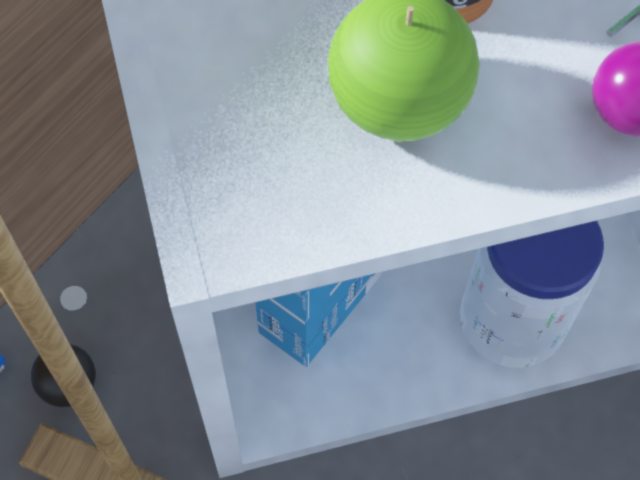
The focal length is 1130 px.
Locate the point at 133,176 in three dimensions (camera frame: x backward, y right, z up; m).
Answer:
(-0.853, -0.140, 0.048)

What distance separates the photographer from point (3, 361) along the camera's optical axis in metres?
0.774

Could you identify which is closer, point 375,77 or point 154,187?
point 375,77

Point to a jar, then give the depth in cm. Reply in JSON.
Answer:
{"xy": [530, 293], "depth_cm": 66.4}

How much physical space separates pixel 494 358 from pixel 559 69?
0.269 metres

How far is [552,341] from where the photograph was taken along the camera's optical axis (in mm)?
732

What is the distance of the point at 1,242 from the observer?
0.396 meters

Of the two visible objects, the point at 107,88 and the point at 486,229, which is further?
the point at 107,88

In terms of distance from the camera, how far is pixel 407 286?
0.797 m

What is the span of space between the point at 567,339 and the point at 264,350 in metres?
0.208

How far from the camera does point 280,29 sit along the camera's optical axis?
553 millimetres

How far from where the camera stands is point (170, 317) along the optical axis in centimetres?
80.4

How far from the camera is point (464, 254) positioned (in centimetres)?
80.9

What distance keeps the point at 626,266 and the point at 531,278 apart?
0.175 m

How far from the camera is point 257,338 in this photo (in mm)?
779

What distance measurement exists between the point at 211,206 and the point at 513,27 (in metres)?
0.175

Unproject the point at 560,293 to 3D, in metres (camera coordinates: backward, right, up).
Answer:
(-0.660, 0.140, -0.031)

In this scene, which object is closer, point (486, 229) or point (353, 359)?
point (486, 229)
